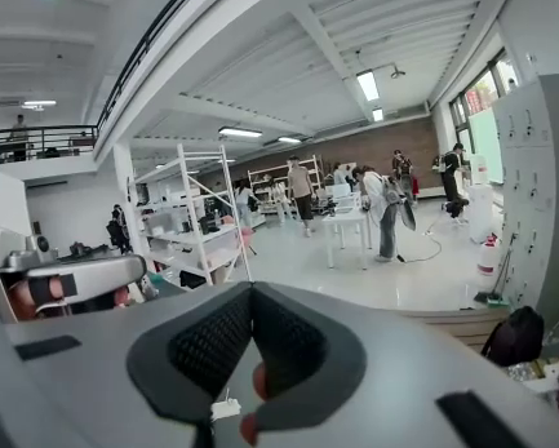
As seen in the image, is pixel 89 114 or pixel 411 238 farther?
pixel 89 114

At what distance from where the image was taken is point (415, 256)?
262.9cm

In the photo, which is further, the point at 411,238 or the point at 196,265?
the point at 411,238

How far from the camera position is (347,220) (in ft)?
8.629

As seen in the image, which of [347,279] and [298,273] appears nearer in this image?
[347,279]

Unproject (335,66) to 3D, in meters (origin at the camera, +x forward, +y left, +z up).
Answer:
(1.837, -0.729, 1.840)

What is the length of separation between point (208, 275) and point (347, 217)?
6.492ft

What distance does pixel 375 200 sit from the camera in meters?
2.523

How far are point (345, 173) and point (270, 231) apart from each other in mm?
2834

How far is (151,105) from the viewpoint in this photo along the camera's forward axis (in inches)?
68.03

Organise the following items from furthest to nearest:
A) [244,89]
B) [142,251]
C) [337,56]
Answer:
[142,251] > [244,89] > [337,56]

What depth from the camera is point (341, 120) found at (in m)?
5.316

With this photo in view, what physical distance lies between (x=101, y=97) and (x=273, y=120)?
586.0cm

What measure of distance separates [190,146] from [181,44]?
3668 millimetres

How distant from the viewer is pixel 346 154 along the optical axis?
18.239 ft

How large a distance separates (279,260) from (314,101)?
125.92 inches

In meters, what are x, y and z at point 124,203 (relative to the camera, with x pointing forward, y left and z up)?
(2.793, 2.719, 0.266)

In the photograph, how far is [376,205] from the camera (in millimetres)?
2536

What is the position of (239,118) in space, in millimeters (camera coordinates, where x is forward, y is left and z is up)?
(3184, 721, 1952)

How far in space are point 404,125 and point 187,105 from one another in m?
5.444

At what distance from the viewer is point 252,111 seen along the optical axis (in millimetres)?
3404

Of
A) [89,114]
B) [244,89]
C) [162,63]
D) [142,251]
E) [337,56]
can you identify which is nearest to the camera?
[162,63]

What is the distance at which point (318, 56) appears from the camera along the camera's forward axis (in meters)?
1.876
